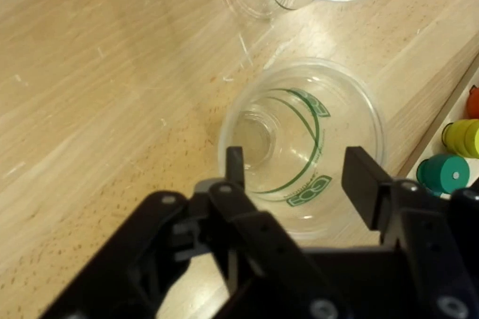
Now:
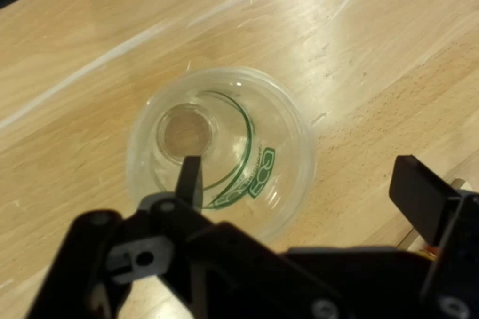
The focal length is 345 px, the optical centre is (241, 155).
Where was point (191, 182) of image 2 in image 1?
on the gripper
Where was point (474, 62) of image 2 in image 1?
out of view
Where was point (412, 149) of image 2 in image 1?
[431, 6]
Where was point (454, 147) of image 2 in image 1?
[478, 3]
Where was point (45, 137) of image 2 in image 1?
[37, 6]
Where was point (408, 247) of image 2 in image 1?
[445, 116]
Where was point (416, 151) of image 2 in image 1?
[436, 9]
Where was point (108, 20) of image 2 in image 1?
out of view
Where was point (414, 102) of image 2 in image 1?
out of view
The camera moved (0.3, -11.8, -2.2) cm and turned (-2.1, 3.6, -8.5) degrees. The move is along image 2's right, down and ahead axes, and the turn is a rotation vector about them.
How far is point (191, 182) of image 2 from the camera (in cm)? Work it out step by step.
Match in image 1: it moves with the camera, so can't triangulate
Estimated depth ≈ 13.2 cm
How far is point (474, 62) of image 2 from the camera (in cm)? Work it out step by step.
Match in image 1: out of view, so can't triangulate
Estimated depth ≈ 36.2 cm
